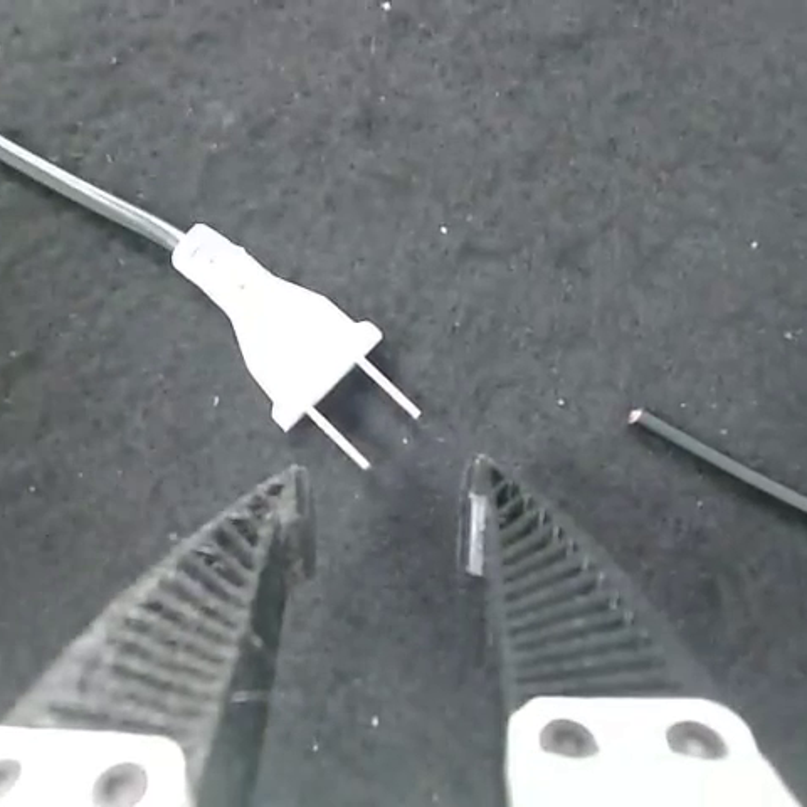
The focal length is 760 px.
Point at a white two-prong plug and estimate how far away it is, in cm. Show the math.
Location: (300, 343)
Endpoints: (263, 388), (319, 294)
Size in pixels = √((319 − 263)² + (388 − 294)²) = 109 px
Actual size ≈ 2.0 cm
Distance = focal length × actual size ÷ size in pixels = 760 × 2.0 ÷ 109 = 13.9 cm
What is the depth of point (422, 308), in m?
0.145
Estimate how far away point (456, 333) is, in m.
0.144
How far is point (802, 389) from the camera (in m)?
0.142
